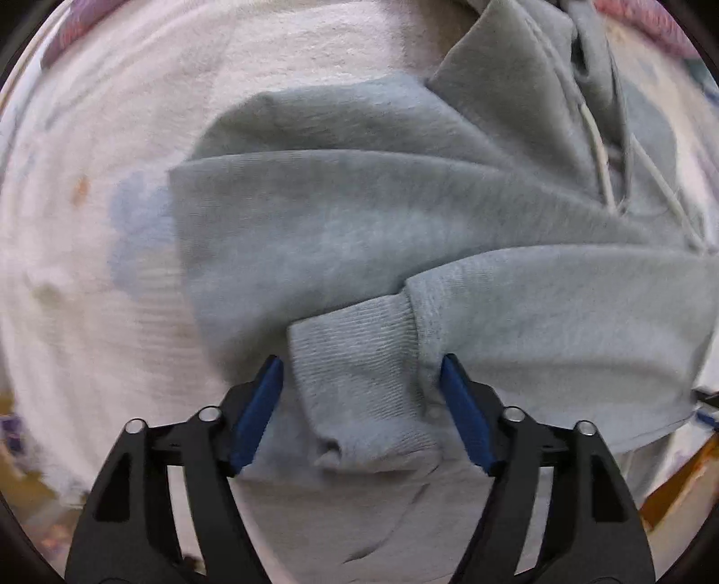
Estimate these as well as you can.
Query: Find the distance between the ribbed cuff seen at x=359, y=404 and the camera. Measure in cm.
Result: 12.1
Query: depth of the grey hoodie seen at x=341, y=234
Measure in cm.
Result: 13.2
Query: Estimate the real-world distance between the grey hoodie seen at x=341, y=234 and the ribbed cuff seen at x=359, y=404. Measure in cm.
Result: 8.1
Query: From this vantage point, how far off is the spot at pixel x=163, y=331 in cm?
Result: 16.1
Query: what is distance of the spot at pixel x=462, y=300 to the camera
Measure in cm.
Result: 12.2
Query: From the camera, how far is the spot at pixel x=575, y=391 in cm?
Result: 13.8
